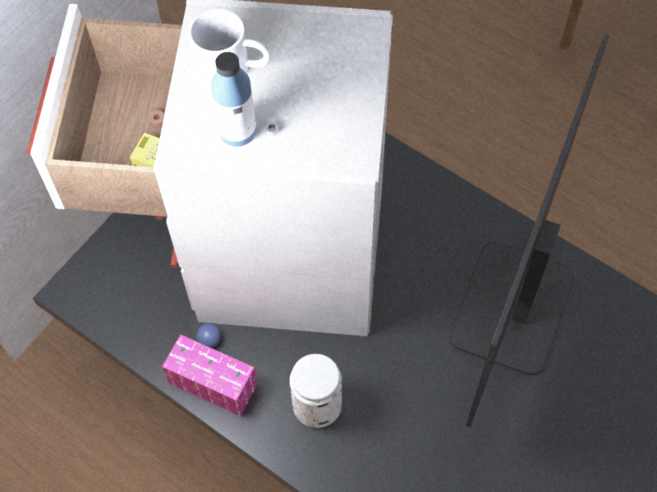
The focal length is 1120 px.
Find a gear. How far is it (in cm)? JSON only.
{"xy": [156, 116], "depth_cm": 172.8}
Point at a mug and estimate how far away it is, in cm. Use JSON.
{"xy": [220, 37], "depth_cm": 157.2}
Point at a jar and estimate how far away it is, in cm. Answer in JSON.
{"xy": [316, 390], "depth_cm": 175.0}
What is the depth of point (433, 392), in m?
1.89
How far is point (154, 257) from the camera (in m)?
2.02
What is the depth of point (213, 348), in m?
1.93
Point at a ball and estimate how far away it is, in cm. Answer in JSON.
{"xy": [209, 335], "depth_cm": 190.1}
